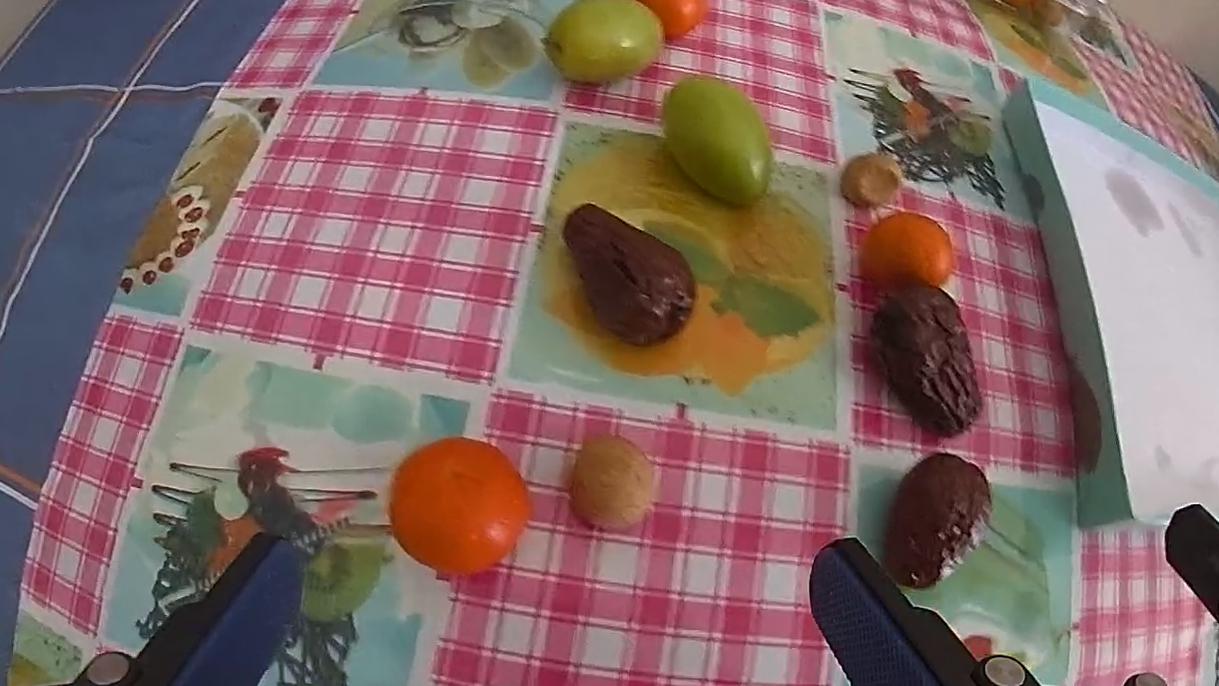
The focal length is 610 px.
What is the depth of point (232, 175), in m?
0.230
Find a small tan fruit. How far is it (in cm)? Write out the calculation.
Pixel: (613, 480)
Edges: (594, 528), (629, 441)
Span in the image = √((629 − 594)² + (528 − 441)²) = 94 px
Real span ≈ 2.6 cm
Depth = focal length × real span ÷ span in the image = 610 × 2.6 ÷ 94 = 16.9 cm
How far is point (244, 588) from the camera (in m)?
0.080
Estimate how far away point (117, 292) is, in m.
0.210
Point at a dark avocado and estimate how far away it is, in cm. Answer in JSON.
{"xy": [935, 530], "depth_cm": 15.4}
